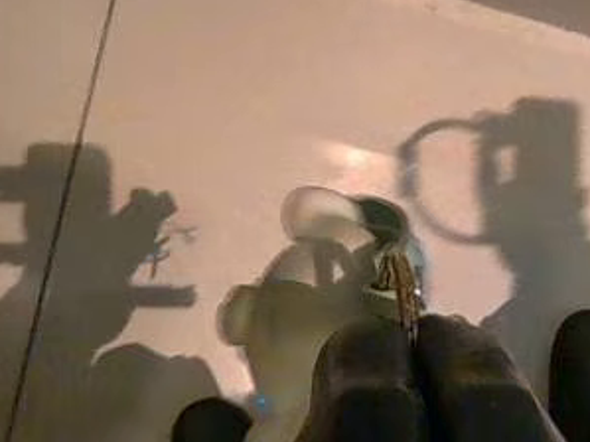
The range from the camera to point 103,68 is 640 mm.
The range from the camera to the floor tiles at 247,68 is 650 mm.
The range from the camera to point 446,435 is 69 mm.
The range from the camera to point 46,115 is 634 mm.
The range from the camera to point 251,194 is 643 mm.
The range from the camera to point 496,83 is 669 mm.
